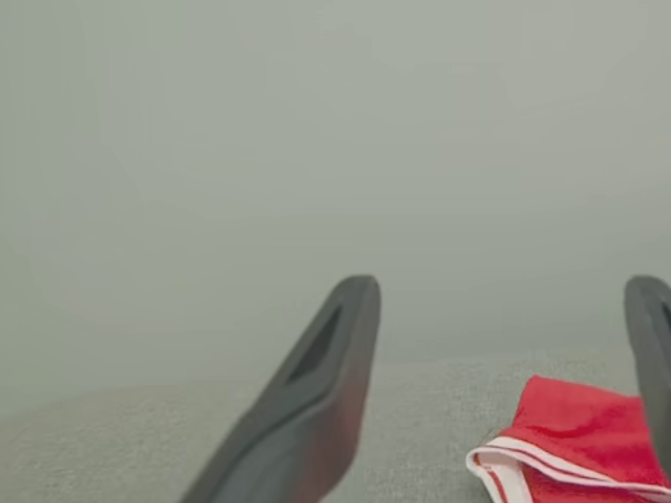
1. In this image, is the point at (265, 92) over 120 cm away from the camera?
no
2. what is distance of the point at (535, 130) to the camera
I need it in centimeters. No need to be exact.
61 cm
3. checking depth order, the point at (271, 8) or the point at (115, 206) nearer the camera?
the point at (271, 8)
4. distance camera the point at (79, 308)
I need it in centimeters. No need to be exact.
83 cm
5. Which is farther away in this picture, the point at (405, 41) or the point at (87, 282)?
the point at (87, 282)
